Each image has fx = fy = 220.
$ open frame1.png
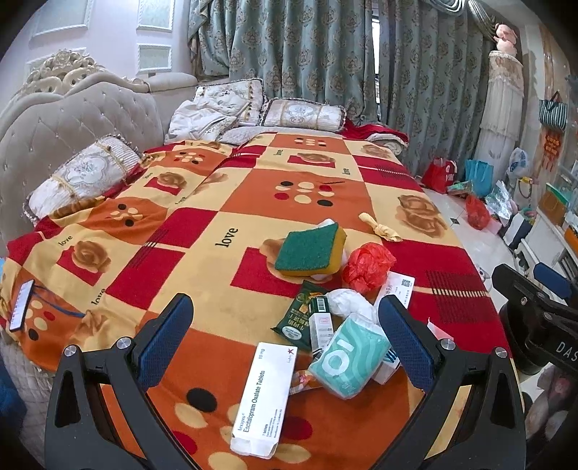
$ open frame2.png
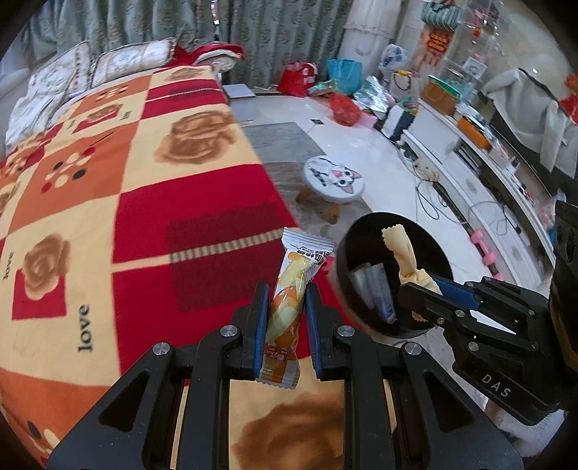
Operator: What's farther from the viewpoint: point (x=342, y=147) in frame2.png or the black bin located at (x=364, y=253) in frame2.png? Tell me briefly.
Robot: point (x=342, y=147) in frame2.png
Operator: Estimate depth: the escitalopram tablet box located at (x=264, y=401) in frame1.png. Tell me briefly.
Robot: Roughly 0.16 m from the viewpoint.
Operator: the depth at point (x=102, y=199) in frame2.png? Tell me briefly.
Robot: Around 0.25 m.
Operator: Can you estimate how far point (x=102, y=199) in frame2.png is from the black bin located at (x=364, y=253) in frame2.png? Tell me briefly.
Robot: Straight line: 0.46 m.
